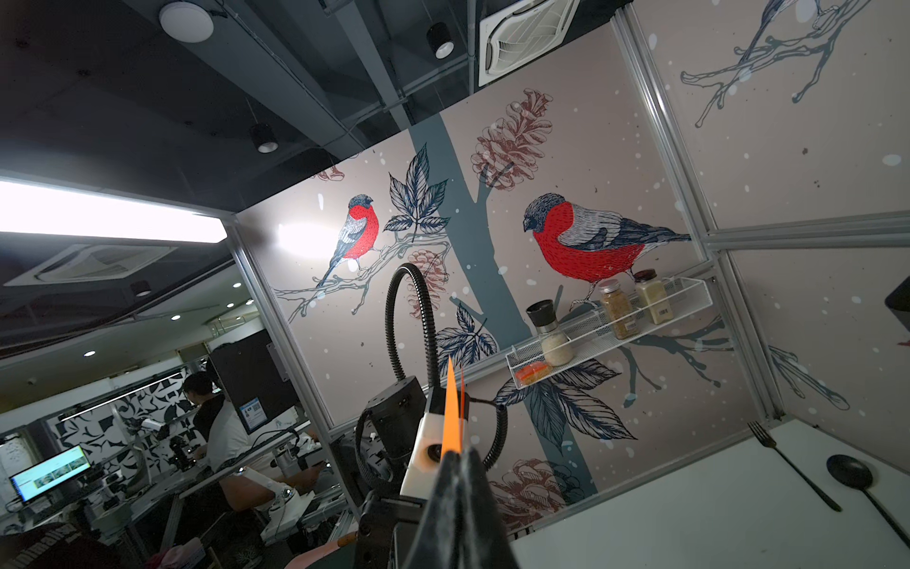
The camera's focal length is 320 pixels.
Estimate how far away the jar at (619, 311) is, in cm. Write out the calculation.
True size ≈ 12.4 cm
Endpoints: (605, 280), (630, 336)
Apparent size = √((630 − 605)² + (336 − 280)²) = 61 px
Distance = focal length × true size ÷ apparent size = 320 × 12.4 ÷ 61 = 65.0 cm
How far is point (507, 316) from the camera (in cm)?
79.9
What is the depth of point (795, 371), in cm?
70.1
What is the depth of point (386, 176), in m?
0.781
